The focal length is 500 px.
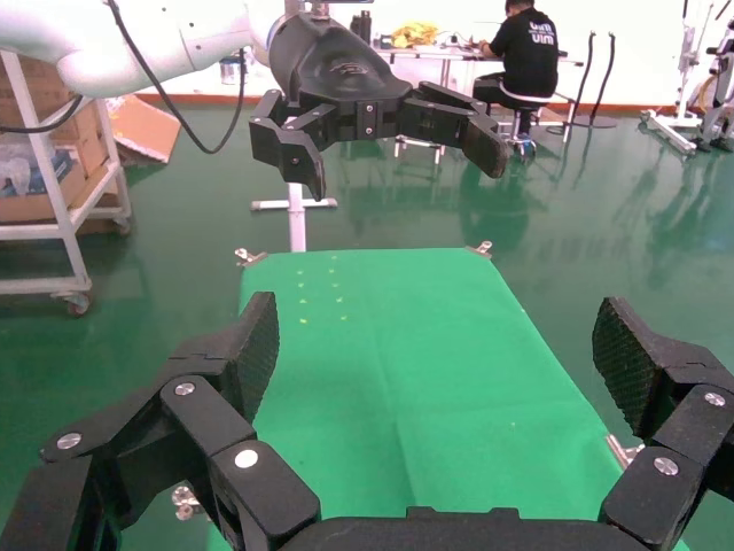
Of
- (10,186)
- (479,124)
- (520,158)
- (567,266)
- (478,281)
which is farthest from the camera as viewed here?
(520,158)

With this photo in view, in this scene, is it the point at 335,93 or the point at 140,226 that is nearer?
the point at 335,93

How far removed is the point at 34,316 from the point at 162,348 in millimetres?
623

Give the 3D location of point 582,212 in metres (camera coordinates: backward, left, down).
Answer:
(-3.182, -1.414, -0.412)

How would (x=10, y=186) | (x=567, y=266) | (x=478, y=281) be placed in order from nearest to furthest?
1. (x=478, y=281)
2. (x=10, y=186)
3. (x=567, y=266)

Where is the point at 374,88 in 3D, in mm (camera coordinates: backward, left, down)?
(-349, -6, -130)

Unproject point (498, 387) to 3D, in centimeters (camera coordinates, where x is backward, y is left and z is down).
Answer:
(-85.3, -22.9, 19.5)

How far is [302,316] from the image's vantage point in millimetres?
1055

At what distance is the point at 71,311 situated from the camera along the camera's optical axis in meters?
2.164

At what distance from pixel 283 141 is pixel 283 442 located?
1.941ft

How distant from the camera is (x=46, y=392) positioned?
181.6 centimetres

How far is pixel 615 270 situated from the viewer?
8.620 feet

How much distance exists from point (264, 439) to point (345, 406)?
13.7 centimetres

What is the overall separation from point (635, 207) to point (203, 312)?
2787 mm

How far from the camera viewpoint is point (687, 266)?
264.9 cm

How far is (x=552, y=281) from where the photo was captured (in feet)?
8.327

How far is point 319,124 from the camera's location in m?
0.327

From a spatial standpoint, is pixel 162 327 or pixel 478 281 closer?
pixel 478 281

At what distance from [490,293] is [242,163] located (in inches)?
112.83

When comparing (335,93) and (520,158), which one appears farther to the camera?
(520,158)

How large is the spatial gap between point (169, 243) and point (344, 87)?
2.539 metres

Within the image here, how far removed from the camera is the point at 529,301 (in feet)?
7.873

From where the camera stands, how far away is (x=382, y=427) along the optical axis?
2.589 feet
